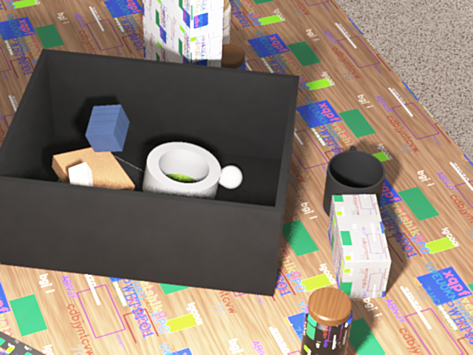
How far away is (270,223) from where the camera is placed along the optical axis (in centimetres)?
148.1

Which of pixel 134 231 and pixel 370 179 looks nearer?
pixel 134 231

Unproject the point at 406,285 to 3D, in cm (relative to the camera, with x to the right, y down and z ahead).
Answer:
(24.7, 15.8, 160.5)

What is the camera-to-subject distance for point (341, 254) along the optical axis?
155.5 cm

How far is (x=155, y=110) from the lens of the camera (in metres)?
1.754

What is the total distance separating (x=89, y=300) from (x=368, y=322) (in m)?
0.395

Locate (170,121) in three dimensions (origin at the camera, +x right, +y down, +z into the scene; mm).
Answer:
(-106, -89, 1766)

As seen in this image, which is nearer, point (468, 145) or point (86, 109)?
point (86, 109)

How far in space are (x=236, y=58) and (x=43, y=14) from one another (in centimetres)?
44.8

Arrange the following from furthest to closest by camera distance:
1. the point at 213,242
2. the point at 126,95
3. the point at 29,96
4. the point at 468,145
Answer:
the point at 468,145 > the point at 126,95 > the point at 29,96 > the point at 213,242

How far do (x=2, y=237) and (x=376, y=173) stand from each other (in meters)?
0.572

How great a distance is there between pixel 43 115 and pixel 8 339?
45.3 centimetres

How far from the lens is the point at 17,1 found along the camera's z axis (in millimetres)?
2098

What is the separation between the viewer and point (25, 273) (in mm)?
1595

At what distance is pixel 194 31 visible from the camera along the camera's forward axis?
1.702 m

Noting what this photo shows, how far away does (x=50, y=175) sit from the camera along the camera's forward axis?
1743 mm

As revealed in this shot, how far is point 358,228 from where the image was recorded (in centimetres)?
157.6

